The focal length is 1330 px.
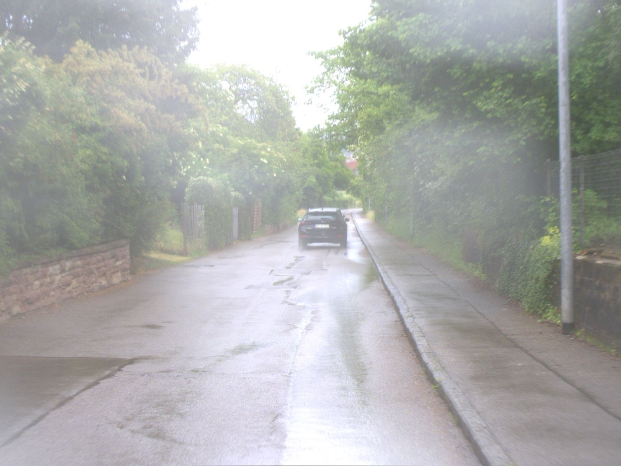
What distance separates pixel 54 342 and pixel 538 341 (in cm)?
549

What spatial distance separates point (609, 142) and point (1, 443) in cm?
1057

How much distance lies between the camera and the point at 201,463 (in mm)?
8101

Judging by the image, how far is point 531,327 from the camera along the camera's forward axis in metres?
15.3

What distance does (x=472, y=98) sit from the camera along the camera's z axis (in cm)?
1767

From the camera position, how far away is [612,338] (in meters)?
12.8

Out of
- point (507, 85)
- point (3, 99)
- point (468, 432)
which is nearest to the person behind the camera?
point (468, 432)

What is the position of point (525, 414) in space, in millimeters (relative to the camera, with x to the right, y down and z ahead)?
(1479, 1237, 9170)

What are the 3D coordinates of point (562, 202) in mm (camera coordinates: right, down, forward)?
(3222, -394, 17053)

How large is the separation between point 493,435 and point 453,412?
157 cm

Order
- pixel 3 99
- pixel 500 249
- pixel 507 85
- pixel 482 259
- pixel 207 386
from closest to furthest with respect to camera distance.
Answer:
pixel 207 386 → pixel 3 99 → pixel 507 85 → pixel 500 249 → pixel 482 259

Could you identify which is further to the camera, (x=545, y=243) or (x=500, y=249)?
(x=500, y=249)

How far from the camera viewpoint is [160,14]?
25.2 meters

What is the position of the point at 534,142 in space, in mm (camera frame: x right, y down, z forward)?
(2893, -1156, 17195)

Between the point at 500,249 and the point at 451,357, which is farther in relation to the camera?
the point at 500,249

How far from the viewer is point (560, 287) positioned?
16.0m

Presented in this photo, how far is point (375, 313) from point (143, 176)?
19.7 feet

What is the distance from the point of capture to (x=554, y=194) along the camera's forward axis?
1901cm

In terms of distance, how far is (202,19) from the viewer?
26434 mm

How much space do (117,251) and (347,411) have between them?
13.6 meters

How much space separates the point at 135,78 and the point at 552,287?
359 inches

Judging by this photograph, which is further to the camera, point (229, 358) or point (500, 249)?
point (500, 249)

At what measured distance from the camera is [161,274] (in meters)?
30.0
